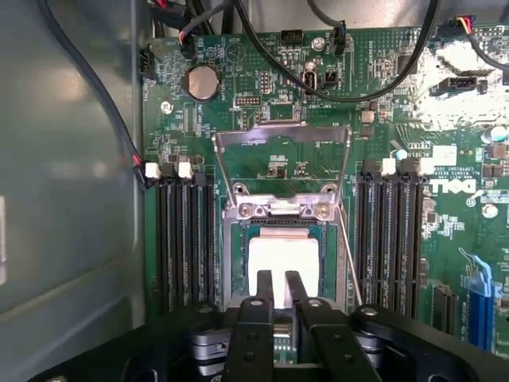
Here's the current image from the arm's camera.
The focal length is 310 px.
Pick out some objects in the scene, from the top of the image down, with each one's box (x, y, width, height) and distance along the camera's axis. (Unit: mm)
black cable: [38, 0, 103, 159], 152 mm
black cable: [308, 0, 34, 27], 144 mm
black cable: [221, 0, 14, 34], 210 mm
green computer motherboard: [143, 28, 366, 329], 187 mm
black cable: [467, 33, 42, 38], 166 mm
metal CPU socket bracket: [212, 120, 139, 184], 188 mm
black cable connector: [133, 162, 24, 30], 193 mm
black RAM slot: [356, 177, 13, 121], 186 mm
black RAM slot: [363, 178, 18, 125], 190 mm
black RAM slot: [383, 180, 15, 131], 187 mm
black RAM slot: [410, 181, 14, 138], 183 mm
black RAM slot: [373, 181, 15, 126], 188 mm
black RAM slot: [394, 184, 12, 130], 188 mm
black RAM slot: [168, 185, 18, 123], 201 mm
black RAM slot: [185, 186, 15, 118], 201 mm
black RAM slot: [200, 186, 15, 118], 198 mm
black RAM slot: [156, 187, 19, 128], 207 mm

